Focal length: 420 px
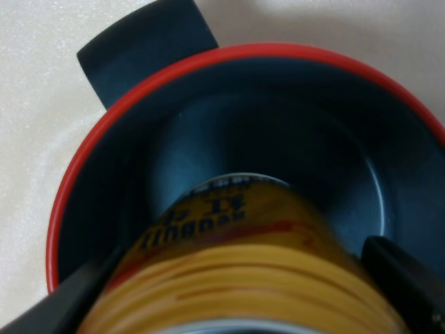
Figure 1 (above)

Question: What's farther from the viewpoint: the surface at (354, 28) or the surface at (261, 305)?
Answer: the surface at (354, 28)

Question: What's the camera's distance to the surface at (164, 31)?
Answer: 0.137 m

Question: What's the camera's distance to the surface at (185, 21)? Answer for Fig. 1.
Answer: 0.137 m

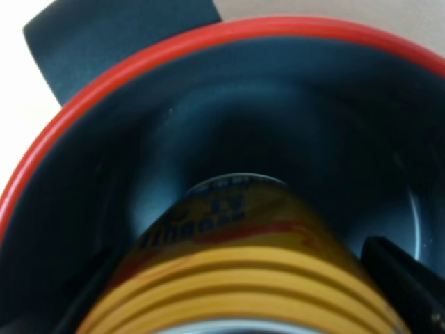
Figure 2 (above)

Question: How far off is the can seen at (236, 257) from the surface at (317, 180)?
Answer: 0.082 m

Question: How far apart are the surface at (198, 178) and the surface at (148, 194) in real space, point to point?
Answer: 0.020 m

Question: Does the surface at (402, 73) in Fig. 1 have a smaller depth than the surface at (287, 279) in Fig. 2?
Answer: no

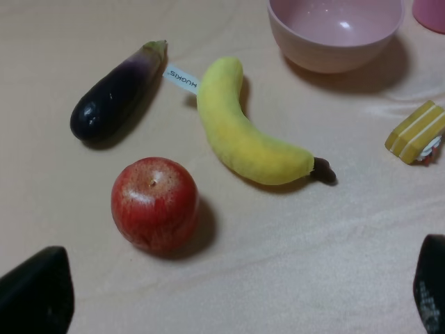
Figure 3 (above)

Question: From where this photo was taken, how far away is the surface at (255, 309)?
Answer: 0.347 m

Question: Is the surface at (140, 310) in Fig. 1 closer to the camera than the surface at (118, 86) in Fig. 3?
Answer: yes

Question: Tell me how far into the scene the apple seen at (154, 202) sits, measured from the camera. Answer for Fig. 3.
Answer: 0.328 m

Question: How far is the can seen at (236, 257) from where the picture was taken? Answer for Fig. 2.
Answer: 0.085 m

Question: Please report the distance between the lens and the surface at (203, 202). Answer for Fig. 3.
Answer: 0.404 m

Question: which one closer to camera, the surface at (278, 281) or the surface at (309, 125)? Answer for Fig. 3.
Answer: the surface at (278, 281)

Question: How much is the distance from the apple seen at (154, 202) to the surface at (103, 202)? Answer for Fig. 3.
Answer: 0.097 m

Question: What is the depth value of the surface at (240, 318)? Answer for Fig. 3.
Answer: 0.343 m

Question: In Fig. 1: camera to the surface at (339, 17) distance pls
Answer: 0.189 m

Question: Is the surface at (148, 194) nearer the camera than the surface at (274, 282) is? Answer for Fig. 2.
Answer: no

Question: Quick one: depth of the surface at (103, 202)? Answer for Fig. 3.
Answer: 0.404 m

